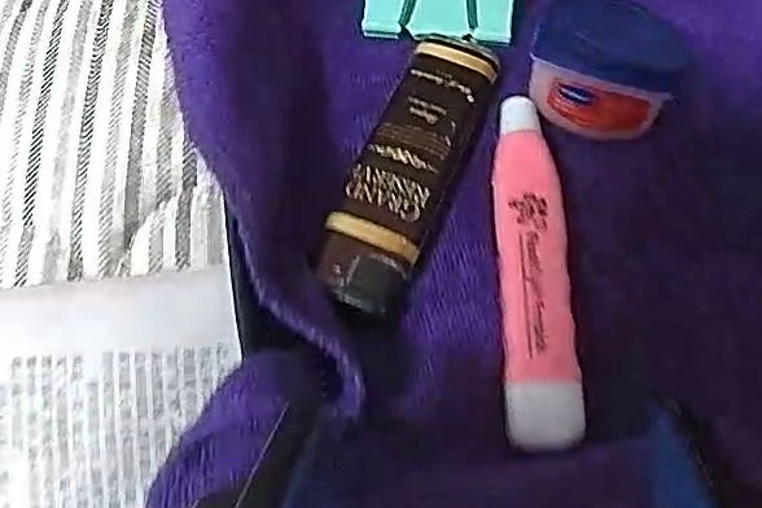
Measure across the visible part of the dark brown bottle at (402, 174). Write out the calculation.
Actual span ~ 2.4 cm
Edge pixels: (357, 153), (449, 196)
Apparent span = sqrt((449 - 357)**2 + (196 - 153)**2) = 102 px
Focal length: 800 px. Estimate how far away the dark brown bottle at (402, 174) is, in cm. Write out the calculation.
Distance from the camera = focal length * actual span / apparent span = 800 * 2.4 / 102 = 18.8 cm
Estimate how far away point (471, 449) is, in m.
0.168
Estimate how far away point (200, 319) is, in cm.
17.9
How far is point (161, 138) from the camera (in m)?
0.203
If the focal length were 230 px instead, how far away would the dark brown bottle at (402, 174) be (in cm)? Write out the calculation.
Distance from the camera = focal length * actual span / apparent span = 230 * 2.4 / 102 = 5.4 cm
